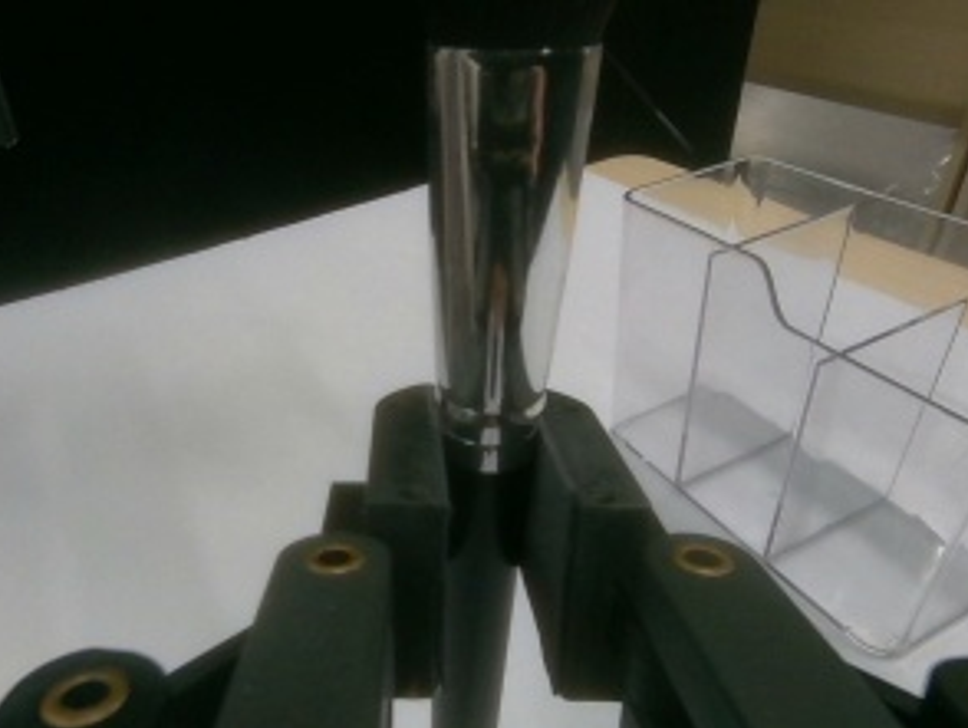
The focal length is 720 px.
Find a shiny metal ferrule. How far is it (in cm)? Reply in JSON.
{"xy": [511, 93], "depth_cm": 5.6}
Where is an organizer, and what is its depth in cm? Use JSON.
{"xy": [811, 410], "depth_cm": 19.3}
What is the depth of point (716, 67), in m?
1.166
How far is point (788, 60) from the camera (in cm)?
172.6
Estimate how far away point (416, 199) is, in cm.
52.4
